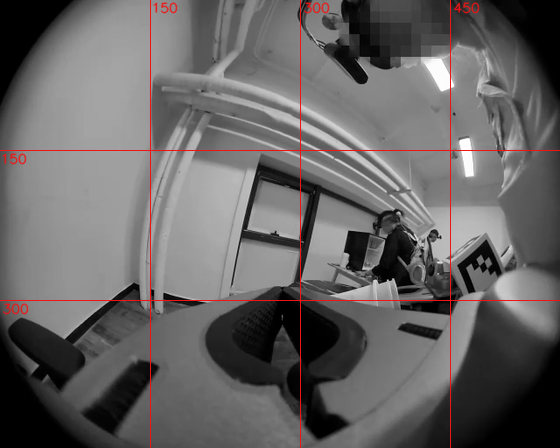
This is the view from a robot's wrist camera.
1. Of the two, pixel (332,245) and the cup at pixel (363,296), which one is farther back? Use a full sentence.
Of pixel (332,245) and the cup at pixel (363,296), the more remote from the camera is pixel (332,245).
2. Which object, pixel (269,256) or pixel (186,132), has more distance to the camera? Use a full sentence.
From the camera's viewpoint, the farther of pixel (269,256) and pixel (186,132) is pixel (269,256).
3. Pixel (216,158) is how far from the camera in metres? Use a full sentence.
In this image, the depth of pixel (216,158) is roughly 1.19 m.
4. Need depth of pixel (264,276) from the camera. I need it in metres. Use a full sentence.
The distance between the lens and pixel (264,276) is 1.71 m.
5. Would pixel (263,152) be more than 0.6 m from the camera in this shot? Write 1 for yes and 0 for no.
1
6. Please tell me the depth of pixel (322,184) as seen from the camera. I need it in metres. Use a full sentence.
Looking through the camera, pixel (322,184) is about 1.76 m away.
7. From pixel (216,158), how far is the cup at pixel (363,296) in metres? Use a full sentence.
A straight line from pixel (216,158) to the cup at pixel (363,296) would be 1.49 m long.
